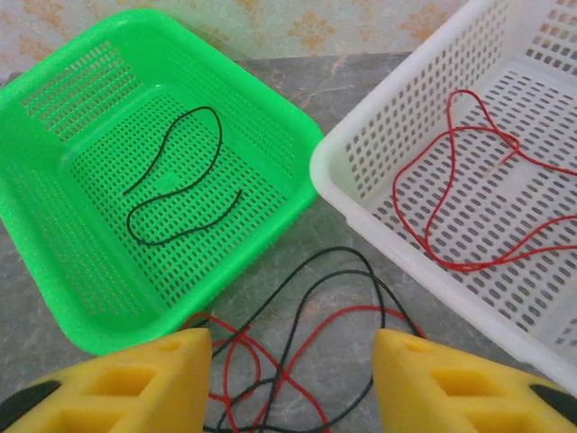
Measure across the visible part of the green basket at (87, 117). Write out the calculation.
Actual span ~ 26.6 cm
Opposite edges: (22, 255), (266, 85)
Span in pixels = sqrt((266 - 22)**2 + (255 - 85)**2) = 297 px
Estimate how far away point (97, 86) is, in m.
0.460
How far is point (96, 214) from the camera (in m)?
0.424
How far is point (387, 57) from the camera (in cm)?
46.4
